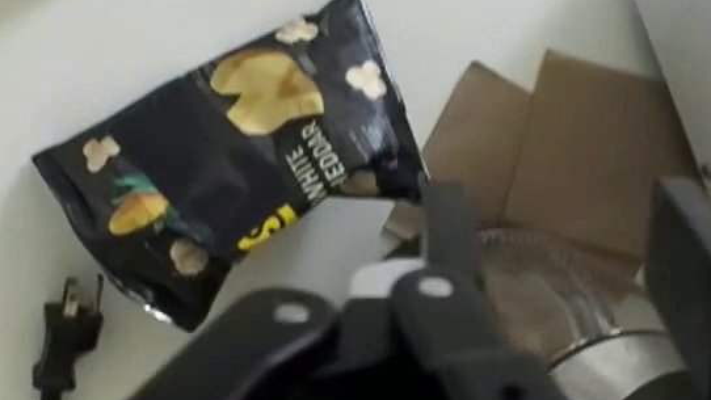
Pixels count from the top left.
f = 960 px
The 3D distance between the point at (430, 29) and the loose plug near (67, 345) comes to 24.0 centimeters.
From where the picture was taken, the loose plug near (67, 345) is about 46.7 centimeters away.
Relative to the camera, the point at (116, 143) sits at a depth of 44.4 centimeters.
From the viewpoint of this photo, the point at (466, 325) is 11.8 centimeters away.
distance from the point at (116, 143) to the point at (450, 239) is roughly 32.1 centimeters
